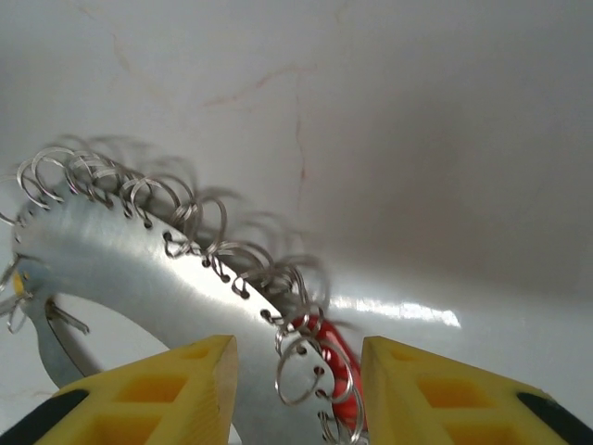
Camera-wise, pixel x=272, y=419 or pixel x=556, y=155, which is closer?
pixel x=556, y=155
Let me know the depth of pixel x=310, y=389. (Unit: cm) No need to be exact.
14
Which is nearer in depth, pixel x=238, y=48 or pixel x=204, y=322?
pixel x=238, y=48
